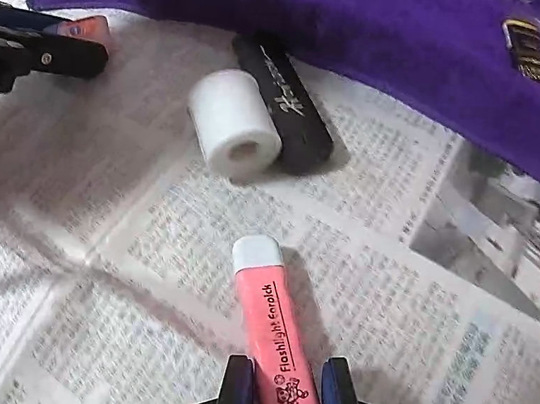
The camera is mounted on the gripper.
**the white roll seen at (234,123) how wide
(Unit: centimeters)**
2.8

**Which would the camera see as farther away: the white roll seen at (234,123) or the pink tube seen at (279,345)?**
white roll

**Estimate depth: the black case seen at (286,98). (Unit: centimeters)**
16.7

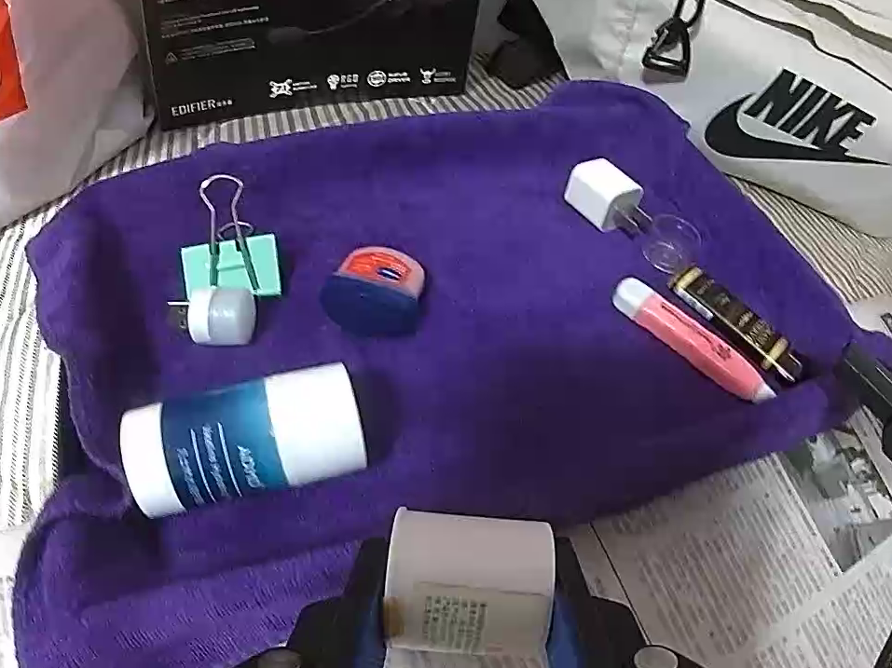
**Which would the camera see as farther away: the purple towel seen at (520,368) or the blue-and-white bottle seen at (245,438)?**
purple towel

**Estimate depth: the white charger plug seen at (604,193). (Unit: centimeters)**
26.6

